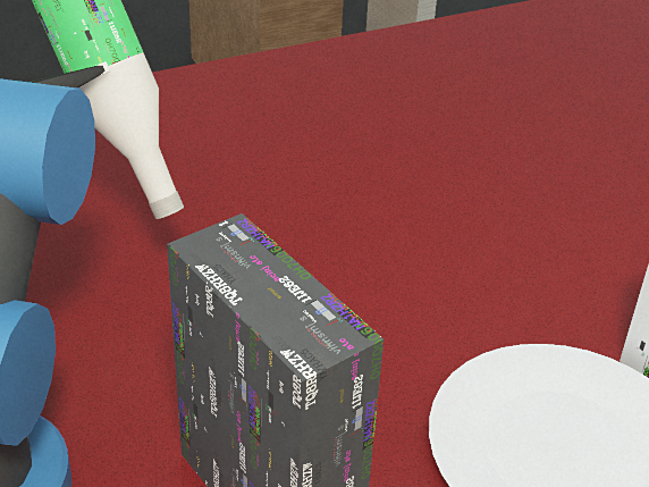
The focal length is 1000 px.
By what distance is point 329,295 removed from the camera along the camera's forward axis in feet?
2.245

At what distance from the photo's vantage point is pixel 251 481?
2.474ft

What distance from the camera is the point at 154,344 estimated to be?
97.0 cm

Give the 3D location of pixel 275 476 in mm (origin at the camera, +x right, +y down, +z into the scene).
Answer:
(-35, 164, 712)

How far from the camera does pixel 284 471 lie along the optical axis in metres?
0.696

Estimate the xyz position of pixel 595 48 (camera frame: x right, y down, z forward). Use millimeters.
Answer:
(401, -290, 1494)

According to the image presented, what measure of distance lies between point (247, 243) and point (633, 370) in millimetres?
426

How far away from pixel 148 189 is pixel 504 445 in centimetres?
40.2

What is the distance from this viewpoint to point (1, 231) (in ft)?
2.339

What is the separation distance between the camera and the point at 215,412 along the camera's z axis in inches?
30.09

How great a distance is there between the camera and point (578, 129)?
4.298ft

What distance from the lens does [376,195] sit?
1.178 meters

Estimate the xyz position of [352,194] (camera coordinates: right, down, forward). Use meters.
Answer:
(0.033, -0.057, 1.178)

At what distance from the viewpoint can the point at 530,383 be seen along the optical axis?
3.091 feet
